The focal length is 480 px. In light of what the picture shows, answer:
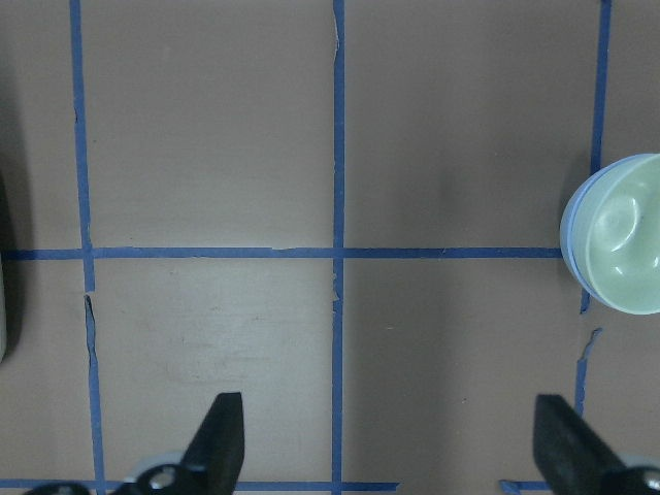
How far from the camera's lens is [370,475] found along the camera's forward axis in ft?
1.605

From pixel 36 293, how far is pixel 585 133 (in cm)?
54.9

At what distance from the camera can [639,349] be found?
0.471 metres

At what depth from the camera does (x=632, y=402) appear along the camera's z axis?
47.7 centimetres

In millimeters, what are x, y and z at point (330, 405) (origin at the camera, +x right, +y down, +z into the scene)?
(-2, 157, 480)

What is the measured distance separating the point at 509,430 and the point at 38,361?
1.571ft

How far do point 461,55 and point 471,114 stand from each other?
2.15 inches

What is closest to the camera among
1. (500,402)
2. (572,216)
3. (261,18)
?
(572,216)

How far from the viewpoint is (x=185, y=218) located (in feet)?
1.505

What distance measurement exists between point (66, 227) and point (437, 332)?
37.5 cm

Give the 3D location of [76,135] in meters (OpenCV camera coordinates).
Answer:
(-0.241, -0.108, 0.451)

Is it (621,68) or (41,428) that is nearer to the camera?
(621,68)

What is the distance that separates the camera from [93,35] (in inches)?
17.28

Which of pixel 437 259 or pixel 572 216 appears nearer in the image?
pixel 572 216

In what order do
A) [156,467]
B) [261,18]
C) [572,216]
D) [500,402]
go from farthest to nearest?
[500,402], [261,18], [572,216], [156,467]

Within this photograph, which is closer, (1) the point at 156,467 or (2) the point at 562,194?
(1) the point at 156,467

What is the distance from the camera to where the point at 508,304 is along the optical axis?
466 millimetres

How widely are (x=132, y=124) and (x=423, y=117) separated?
0.272 meters

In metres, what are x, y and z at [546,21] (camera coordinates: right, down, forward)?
(0.194, -0.207, 0.433)

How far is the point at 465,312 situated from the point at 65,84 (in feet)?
1.433

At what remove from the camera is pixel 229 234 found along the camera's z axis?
460mm

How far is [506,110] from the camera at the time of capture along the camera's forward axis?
44.3cm

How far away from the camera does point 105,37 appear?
1.441 ft
